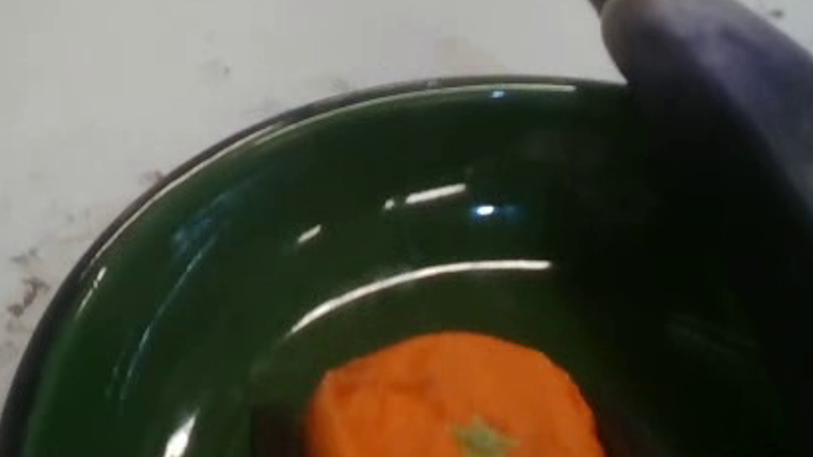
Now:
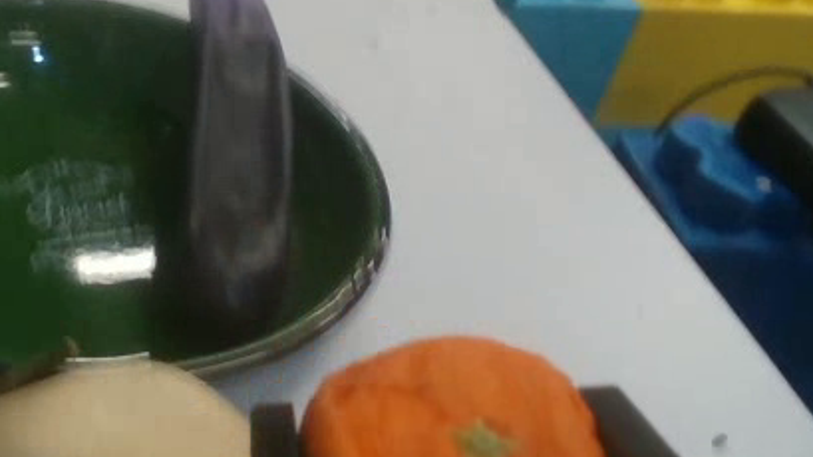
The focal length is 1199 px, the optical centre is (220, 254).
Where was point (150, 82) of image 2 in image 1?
[572, 218]
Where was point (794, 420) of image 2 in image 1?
out of view
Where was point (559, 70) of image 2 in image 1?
out of view
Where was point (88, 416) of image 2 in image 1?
out of view
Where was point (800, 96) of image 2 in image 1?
out of view
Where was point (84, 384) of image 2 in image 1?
out of view
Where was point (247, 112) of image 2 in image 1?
out of view
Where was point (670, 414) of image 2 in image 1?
out of view
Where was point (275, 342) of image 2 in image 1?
out of view
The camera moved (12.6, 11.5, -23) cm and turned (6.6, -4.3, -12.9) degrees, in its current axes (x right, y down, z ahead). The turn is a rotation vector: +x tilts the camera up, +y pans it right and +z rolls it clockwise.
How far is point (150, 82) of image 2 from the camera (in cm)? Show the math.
Match in image 1: (572, 218)
Lens distortion: small
With the camera's turn undone = (572, 218) rotated by (-6.6, 4.3, 12.9) degrees = (658, 449)
Parallax in x = 658 - 150 = 508 px
Pixels from centre = 658 - 220 = 438 px
Depth = (focal length · move right - pixels from centre · move ahead) / parallax = (1199 · 12.6 - 438 · (-23)) / 508 = (15107.4 - (-10074)) / 508 = 25181.4 / 508 = 49.6 cm
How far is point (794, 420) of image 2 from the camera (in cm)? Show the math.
Match in image 1: out of view, so can't triangulate
Depth by eye ≈ 43.3 cm
